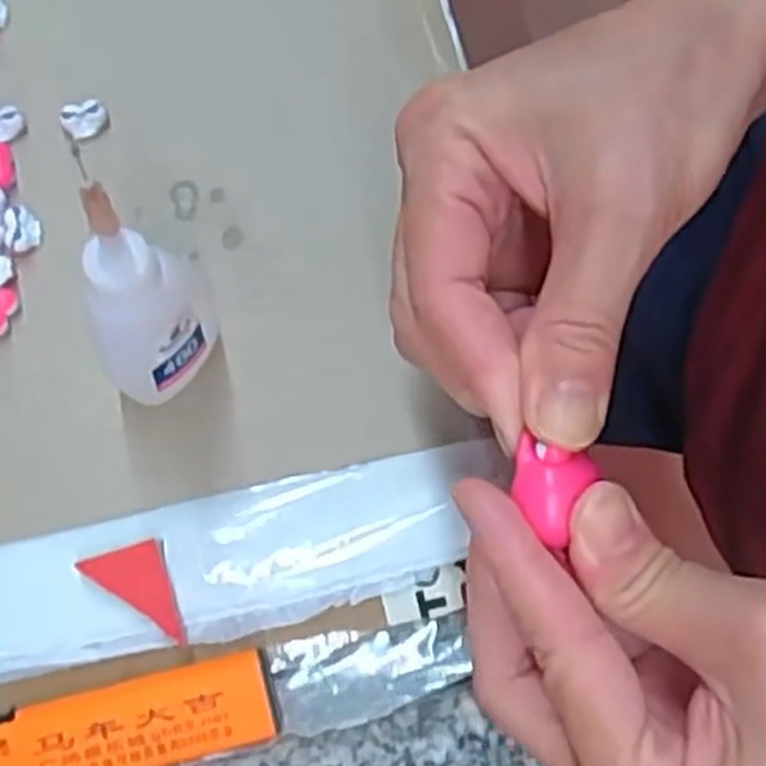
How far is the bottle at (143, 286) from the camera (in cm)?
25.4
